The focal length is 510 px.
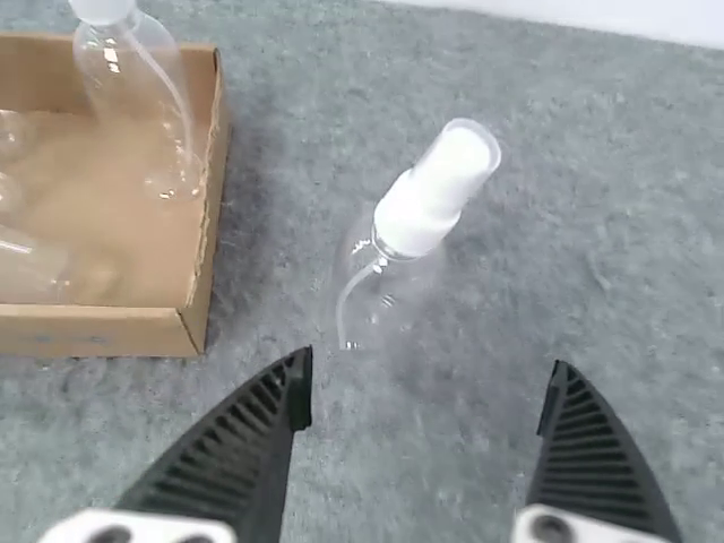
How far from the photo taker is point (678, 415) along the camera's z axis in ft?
0.830

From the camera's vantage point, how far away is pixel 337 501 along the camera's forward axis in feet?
0.733

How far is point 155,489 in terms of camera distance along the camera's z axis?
0.280 ft

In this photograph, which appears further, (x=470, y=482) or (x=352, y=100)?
(x=352, y=100)

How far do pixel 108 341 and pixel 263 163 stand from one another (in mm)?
126

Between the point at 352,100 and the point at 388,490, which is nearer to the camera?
the point at 388,490

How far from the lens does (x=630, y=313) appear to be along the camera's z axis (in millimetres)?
274

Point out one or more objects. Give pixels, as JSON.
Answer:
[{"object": "clear bottle", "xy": [385, 272]}]

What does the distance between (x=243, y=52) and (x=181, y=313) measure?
0.198 m

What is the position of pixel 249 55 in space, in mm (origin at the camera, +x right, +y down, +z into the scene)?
(-69, -136, 329)

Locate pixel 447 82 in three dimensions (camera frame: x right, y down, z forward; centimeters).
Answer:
(5.8, -12.1, 33.4)

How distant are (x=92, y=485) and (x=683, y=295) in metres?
0.307

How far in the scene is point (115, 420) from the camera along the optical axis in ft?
0.753

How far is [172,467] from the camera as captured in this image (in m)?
0.090

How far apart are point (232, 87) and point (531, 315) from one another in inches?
8.65

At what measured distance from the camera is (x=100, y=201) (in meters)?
0.276

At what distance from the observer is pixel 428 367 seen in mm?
251
